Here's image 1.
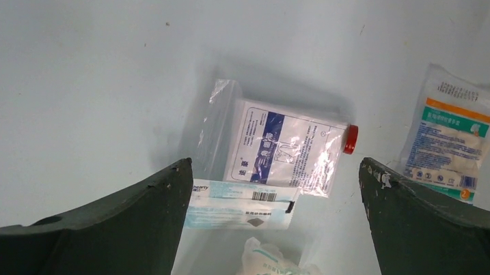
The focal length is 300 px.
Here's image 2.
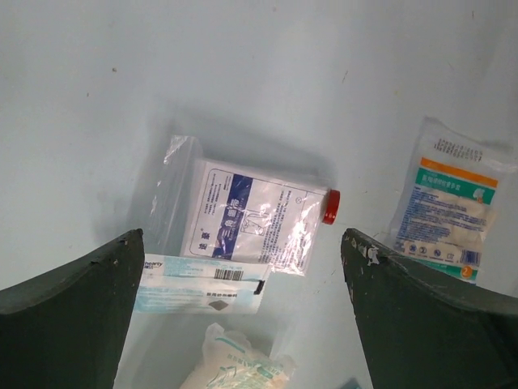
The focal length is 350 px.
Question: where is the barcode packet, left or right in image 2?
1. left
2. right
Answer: 2. right

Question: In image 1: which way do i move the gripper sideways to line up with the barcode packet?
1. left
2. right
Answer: 2. right

